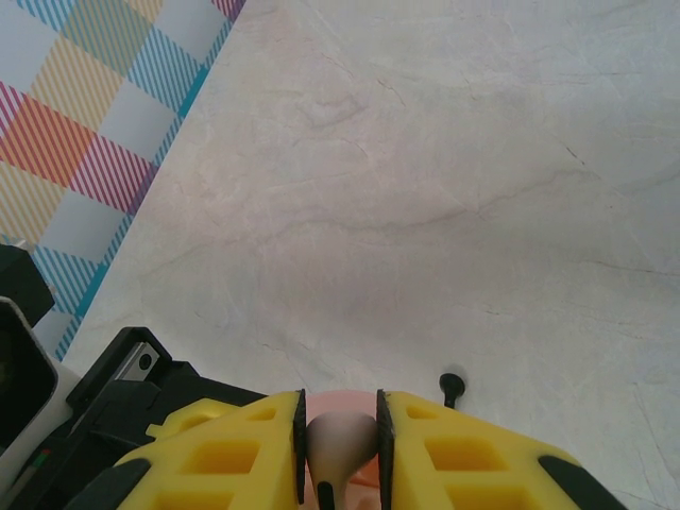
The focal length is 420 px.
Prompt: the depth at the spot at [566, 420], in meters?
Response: About 0.224m.

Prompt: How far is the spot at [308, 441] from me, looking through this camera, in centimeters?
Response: Its depth is about 8.8cm.

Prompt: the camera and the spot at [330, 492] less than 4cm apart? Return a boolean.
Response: False

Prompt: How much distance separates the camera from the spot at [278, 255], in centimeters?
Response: The depth is 39.6cm.

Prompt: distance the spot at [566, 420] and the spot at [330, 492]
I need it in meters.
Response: About 0.190m.

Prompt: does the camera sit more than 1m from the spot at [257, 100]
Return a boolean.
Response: False

